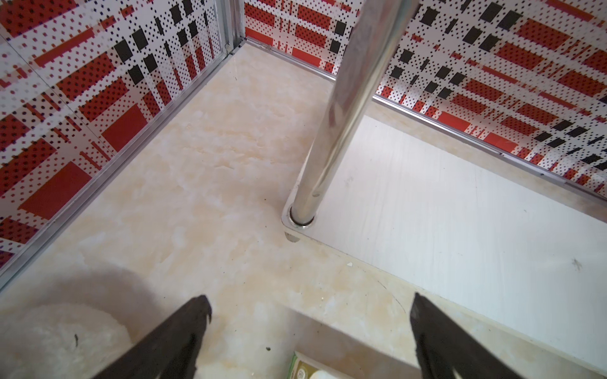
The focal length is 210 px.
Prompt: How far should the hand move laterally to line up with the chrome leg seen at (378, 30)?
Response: right 0.9 in

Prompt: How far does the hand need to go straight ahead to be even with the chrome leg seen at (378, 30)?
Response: approx. 0.9 in

